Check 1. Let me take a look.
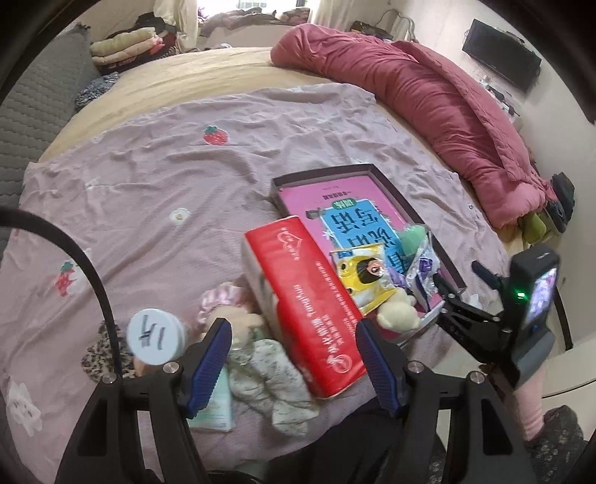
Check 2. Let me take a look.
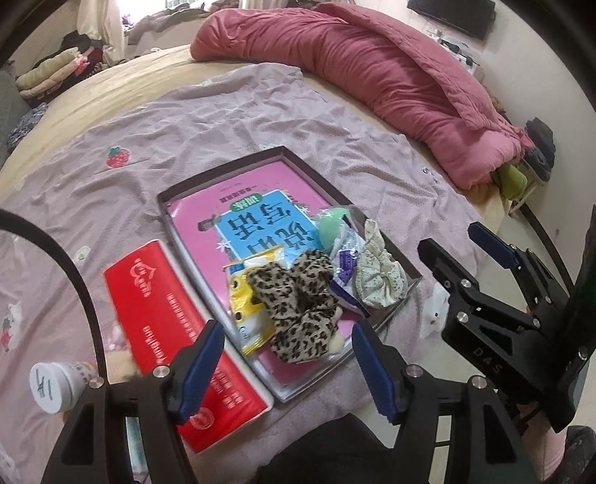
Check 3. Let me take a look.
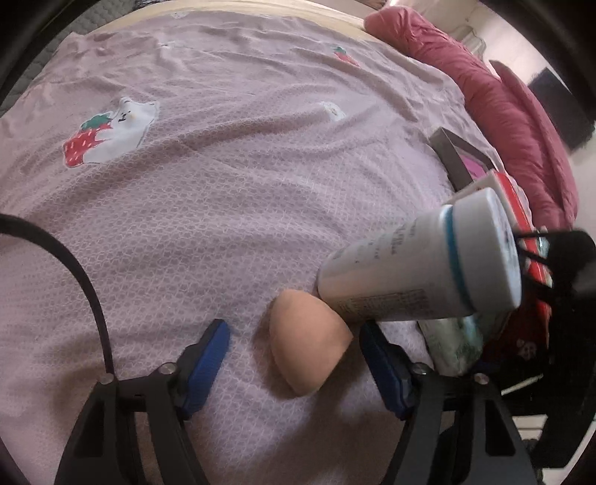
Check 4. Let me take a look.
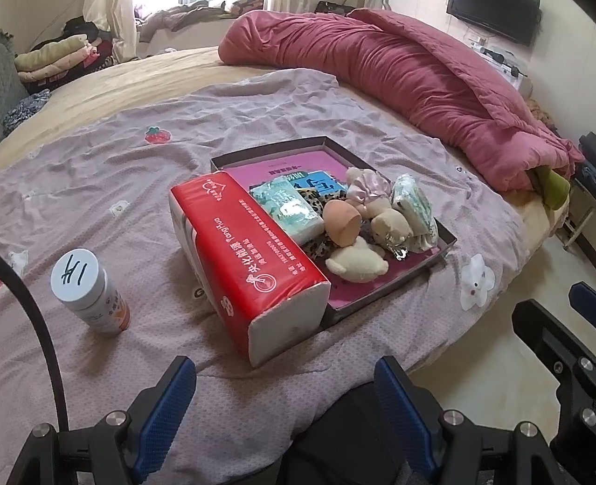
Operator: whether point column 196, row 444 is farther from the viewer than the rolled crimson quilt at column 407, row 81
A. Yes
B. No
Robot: B
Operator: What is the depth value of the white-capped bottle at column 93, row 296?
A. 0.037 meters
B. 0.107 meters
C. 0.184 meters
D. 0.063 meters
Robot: C
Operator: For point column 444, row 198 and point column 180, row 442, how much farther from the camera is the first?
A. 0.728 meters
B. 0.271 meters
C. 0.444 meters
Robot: B
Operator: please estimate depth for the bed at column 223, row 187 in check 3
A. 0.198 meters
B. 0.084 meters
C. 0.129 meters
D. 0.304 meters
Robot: C
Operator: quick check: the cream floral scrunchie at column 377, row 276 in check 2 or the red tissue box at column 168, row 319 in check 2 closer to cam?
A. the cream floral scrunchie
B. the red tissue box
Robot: B
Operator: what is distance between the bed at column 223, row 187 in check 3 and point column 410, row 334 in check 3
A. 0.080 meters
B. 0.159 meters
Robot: B
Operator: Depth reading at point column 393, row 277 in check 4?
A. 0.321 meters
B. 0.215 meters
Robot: A
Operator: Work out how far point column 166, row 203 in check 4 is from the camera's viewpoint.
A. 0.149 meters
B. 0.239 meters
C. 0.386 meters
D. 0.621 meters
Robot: C
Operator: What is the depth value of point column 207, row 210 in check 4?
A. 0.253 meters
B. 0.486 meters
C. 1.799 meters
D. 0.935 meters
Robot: A
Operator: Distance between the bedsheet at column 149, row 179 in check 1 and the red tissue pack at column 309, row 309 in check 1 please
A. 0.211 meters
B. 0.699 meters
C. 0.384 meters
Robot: C
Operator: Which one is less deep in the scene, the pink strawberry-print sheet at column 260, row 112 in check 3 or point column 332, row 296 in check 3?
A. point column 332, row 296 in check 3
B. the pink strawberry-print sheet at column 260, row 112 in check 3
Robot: A
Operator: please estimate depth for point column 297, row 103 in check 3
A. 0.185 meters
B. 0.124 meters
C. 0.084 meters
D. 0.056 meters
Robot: A
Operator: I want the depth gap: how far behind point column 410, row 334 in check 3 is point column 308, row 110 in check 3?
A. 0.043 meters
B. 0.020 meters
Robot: A
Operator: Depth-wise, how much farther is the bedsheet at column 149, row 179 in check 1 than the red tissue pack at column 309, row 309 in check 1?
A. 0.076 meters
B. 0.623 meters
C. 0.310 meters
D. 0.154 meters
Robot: D
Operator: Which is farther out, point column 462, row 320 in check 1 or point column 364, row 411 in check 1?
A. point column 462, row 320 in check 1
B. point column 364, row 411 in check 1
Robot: B
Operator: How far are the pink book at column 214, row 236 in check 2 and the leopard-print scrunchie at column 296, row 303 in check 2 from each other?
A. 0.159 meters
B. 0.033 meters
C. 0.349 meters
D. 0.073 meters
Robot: A
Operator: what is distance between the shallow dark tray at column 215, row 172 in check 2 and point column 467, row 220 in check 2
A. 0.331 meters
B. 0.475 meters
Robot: B
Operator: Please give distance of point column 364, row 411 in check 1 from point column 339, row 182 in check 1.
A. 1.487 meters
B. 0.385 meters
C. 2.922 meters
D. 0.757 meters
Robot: B
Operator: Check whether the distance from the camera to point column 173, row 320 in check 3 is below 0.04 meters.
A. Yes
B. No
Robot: B
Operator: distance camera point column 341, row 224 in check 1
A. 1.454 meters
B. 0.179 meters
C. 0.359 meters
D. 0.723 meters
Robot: C
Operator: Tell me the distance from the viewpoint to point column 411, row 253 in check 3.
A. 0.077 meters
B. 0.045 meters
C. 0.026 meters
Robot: A
